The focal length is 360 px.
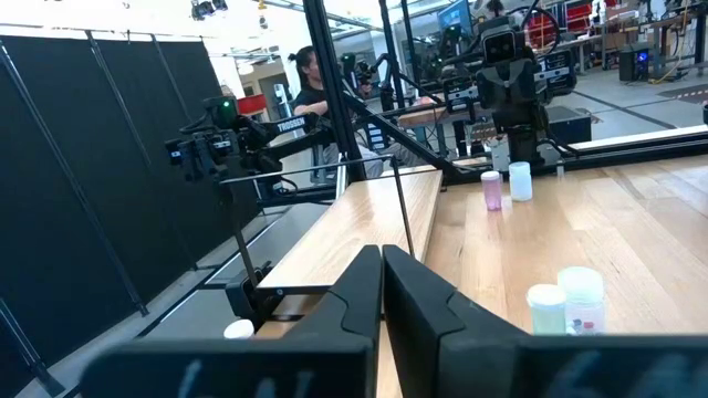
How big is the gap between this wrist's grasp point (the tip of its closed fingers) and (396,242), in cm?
36.2

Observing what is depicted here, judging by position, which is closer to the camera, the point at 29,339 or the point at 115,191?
the point at 29,339

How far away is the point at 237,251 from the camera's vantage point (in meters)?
3.337

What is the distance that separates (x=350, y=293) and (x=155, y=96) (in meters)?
3.359

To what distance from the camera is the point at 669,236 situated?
0.415 m

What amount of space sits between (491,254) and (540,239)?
71 mm

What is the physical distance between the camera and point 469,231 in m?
0.546

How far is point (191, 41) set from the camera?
3.393 m

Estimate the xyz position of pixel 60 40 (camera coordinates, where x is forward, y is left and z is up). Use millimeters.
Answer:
(2259, 1881, 1007)

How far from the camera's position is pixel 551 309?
27.0cm

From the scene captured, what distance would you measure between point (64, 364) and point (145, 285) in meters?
0.654

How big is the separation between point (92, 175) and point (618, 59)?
5803 millimetres

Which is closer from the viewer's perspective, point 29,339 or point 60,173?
point 29,339

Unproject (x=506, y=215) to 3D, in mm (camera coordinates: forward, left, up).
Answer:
(570, -242, -27)

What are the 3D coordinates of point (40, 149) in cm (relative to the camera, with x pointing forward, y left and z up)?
(205.9, 183.1, 28.0)

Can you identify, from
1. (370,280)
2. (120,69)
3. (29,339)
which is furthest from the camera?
(120,69)

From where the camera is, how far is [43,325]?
1937mm

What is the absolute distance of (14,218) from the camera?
74.66 inches

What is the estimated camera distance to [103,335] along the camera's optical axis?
222.3 cm

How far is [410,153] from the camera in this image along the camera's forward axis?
81.1 centimetres

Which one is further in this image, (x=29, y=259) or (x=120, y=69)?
(x=120, y=69)

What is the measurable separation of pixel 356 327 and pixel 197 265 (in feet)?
10.839

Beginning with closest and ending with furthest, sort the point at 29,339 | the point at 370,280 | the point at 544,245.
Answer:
the point at 370,280 → the point at 544,245 → the point at 29,339

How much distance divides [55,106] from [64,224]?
2.404ft

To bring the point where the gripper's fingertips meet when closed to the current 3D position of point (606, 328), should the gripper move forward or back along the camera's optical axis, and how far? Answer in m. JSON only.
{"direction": "forward", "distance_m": 0.201}

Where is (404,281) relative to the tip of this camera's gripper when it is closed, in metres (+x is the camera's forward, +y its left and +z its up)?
(-0.025, -0.001, -0.001)

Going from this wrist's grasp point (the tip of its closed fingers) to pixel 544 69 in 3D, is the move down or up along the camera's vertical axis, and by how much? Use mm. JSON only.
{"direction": "up", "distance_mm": 216}
